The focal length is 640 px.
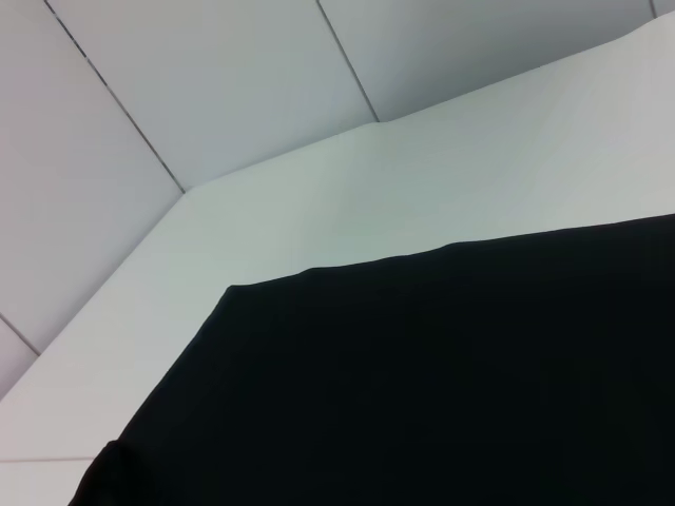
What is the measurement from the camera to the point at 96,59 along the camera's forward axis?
1.00 m

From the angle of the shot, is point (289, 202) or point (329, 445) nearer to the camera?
point (329, 445)

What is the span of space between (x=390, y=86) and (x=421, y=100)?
0.157 feet

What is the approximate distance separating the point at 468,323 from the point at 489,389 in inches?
2.90

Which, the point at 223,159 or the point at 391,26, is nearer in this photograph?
the point at 391,26

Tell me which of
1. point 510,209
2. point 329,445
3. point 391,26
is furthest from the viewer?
point 391,26

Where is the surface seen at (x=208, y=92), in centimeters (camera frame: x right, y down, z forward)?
(-21.0, -25.2, 99.4)

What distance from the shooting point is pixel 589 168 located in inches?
22.84

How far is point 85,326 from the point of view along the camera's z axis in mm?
878

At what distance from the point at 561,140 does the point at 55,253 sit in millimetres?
703

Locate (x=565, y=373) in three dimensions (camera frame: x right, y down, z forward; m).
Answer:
(0.139, 0.075, 0.405)

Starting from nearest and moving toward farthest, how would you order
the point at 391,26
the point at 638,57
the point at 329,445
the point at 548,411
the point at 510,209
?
the point at 548,411
the point at 329,445
the point at 510,209
the point at 638,57
the point at 391,26

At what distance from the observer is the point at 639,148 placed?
1.858 ft

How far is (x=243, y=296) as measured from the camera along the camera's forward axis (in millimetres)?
703

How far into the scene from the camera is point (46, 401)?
2.463ft

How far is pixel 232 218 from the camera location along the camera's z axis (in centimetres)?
93.0

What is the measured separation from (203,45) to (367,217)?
0.42m

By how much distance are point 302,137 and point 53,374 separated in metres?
0.49

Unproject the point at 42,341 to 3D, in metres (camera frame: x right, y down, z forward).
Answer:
(-0.420, 0.120, 0.899)

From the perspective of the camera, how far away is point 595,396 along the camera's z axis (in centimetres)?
38.1

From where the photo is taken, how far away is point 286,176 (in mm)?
961

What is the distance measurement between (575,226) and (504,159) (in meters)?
0.17

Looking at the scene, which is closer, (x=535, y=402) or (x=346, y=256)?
(x=535, y=402)
